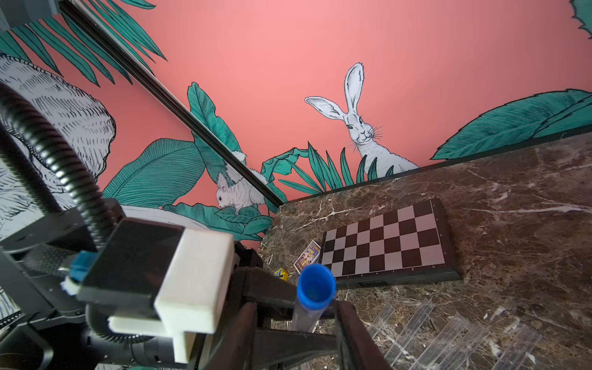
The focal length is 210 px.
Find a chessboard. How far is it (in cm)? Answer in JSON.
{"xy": [384, 243], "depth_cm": 42.3}
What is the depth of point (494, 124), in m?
0.411
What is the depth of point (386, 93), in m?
0.460
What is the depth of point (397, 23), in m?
0.370
